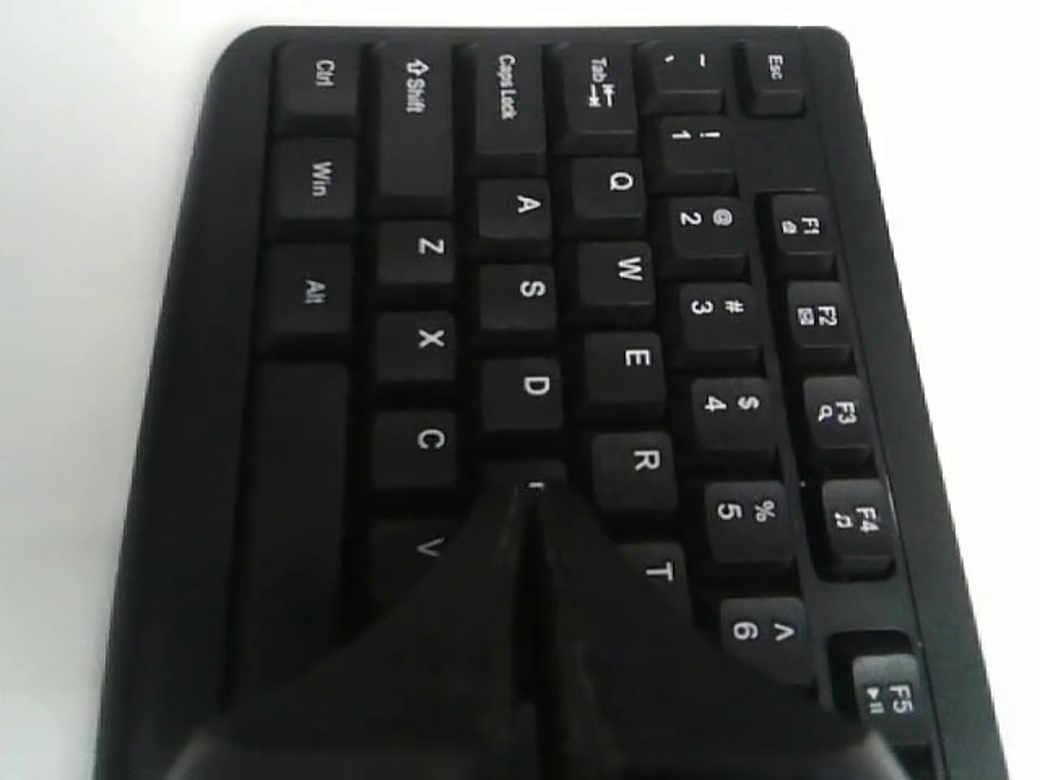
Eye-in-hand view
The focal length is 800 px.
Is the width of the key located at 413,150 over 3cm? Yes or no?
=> No
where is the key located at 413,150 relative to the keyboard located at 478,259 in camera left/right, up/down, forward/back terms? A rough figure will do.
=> Left: 1cm / up: 2cm / forward: 0cm
